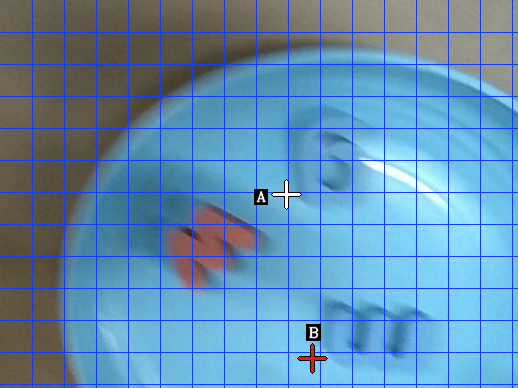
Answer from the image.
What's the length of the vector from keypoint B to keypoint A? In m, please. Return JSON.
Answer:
{"value_m": 0.068}
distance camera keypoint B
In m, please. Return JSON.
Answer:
{"value_m": 0.252}
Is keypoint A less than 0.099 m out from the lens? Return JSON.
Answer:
{"value": false}
